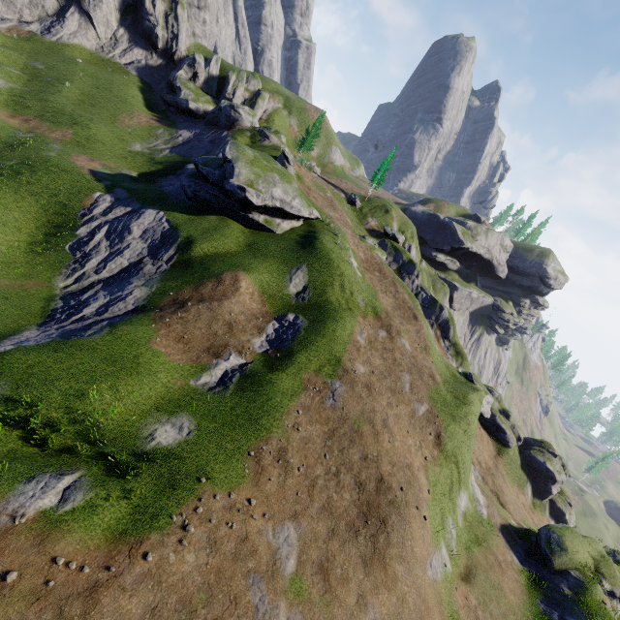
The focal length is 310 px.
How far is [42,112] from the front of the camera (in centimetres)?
4166

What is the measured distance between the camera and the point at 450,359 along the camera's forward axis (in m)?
43.5

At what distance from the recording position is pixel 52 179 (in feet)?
108

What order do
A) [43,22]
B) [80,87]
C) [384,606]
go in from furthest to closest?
[43,22], [80,87], [384,606]

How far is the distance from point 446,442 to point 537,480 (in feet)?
87.6

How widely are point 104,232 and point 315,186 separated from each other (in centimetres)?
3185

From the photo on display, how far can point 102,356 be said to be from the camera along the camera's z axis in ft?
60.0

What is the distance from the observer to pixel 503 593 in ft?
65.7

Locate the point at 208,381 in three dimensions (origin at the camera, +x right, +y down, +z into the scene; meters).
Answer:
(-6.66, 4.69, 20.41)

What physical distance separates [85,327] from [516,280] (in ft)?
287

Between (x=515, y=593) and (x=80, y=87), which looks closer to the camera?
(x=515, y=593)

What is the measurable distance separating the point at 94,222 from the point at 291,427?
29251 mm

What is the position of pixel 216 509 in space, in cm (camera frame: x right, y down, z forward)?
(-422, 898, 1398)

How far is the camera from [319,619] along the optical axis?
12594mm

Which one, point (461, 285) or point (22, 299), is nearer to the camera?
point (22, 299)

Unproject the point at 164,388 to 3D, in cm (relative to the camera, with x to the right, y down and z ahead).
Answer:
(-872, 472, 1853)

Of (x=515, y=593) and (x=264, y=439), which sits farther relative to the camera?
(x=515, y=593)

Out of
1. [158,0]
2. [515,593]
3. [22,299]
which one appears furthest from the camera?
[158,0]

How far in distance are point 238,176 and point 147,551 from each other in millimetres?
30713

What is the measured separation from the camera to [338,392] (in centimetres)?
2234

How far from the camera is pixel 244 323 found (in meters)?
25.6

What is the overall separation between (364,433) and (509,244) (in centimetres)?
6847

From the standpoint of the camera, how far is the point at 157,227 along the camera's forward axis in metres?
31.7
